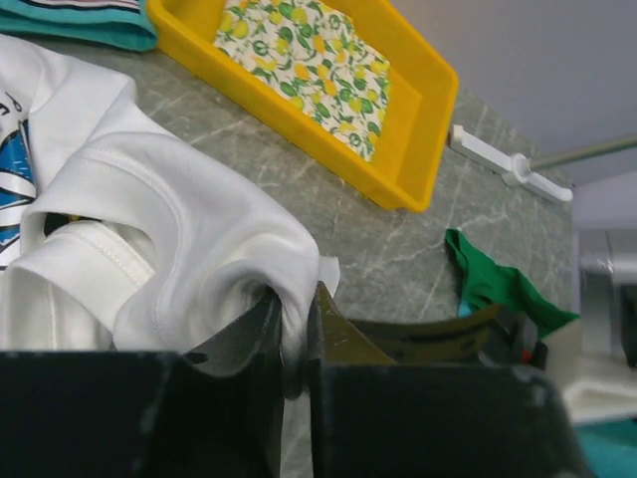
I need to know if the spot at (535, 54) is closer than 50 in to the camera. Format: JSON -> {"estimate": true}
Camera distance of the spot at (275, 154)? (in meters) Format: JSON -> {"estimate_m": 0.454}
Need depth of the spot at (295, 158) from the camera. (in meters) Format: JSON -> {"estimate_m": 0.469}
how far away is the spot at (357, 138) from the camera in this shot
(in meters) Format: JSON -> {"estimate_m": 0.500}
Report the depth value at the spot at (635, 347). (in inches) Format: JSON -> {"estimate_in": 5.2}
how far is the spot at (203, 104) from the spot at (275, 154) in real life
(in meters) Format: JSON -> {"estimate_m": 0.095}
